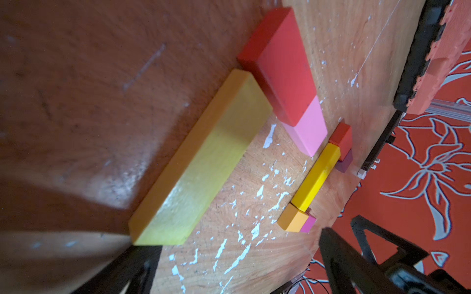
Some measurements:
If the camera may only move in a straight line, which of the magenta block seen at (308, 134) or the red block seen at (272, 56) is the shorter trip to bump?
the red block
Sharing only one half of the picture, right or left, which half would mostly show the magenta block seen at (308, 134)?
right
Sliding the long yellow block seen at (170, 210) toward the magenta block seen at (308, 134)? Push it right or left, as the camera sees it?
right
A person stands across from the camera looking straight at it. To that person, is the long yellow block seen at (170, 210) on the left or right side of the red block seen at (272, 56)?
right
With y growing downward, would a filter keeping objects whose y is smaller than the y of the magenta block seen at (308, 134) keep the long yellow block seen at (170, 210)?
no
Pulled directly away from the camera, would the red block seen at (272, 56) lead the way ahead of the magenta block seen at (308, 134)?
no
